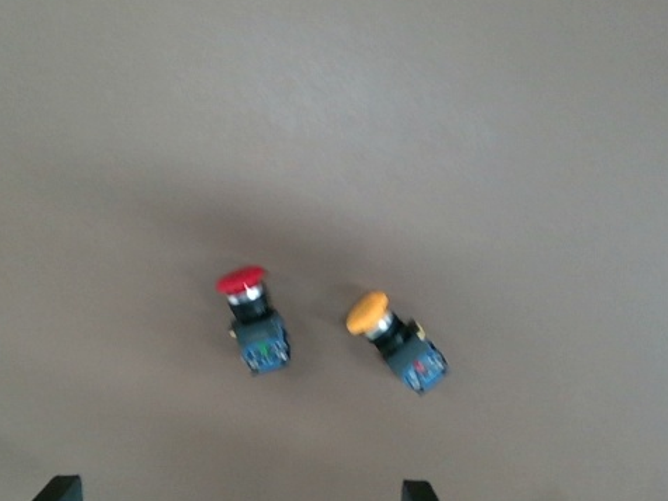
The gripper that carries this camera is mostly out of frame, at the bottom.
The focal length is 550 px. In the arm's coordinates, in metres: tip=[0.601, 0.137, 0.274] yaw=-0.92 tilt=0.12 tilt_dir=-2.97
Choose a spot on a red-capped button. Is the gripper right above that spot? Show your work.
Red-capped button: pixel (246, 278)
Going straight down, the gripper lands at: (284, 294)
Error right in the picture ≈ -0.028 m
Error up in the picture ≈ 0.018 m
Picture right, in the arm's axes = (cos(yaw), sin(yaw)) = (cos(-0.92), sin(-0.92)) = (0.606, -0.796)
Picture up, in the arm's axes = (-sin(yaw), cos(yaw)) = (0.796, 0.606)
Move = error right × picture right + error up × picture up = -0.028 × (0.606, -0.796) + 0.018 × (0.796, 0.606) = (-0.003, 0.033) m
New position = tip + move = (0.601, 0.137) + (-0.003, 0.033) = (0.598, 0.170) m
Length of the move = √((-0.003)² + 0.033²) = 0.033 m
Lined up (within 0.02 m)? 0.033 ≥ 0.02, so no
